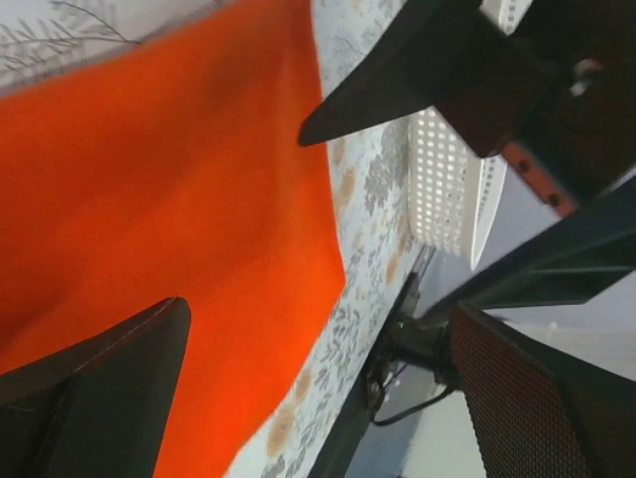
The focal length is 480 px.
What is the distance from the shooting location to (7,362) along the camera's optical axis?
148mm

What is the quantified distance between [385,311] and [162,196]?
0.436 m

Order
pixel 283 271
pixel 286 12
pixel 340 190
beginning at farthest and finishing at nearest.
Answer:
1. pixel 340 190
2. pixel 283 271
3. pixel 286 12

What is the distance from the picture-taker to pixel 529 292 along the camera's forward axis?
0.583 ft

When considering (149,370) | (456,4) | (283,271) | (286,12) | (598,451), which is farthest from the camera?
(283,271)

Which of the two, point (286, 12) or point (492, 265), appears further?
point (286, 12)

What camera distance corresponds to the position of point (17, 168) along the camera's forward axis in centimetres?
14.2

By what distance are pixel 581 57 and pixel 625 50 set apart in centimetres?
2.4

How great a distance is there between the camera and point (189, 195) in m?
0.215

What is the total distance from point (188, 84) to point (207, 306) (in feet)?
0.350

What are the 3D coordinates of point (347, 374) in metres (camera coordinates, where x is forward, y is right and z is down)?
(0.506, 0.032, 0.145)

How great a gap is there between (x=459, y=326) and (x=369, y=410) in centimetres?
50.2

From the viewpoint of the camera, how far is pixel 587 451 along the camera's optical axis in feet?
0.230

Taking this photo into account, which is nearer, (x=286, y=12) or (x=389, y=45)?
(x=389, y=45)

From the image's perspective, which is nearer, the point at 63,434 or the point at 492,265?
the point at 63,434

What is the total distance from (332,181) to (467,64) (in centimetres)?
17.2

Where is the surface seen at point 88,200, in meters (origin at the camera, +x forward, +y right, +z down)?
(0.167, -0.080, -0.013)

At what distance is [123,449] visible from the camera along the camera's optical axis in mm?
102

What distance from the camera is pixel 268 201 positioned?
0.273m

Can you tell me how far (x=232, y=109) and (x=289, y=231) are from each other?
3.74 inches

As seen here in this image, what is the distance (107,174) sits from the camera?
172mm

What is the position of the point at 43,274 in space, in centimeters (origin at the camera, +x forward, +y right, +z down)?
(15.5, -9.0, 1.2)

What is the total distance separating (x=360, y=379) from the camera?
557mm
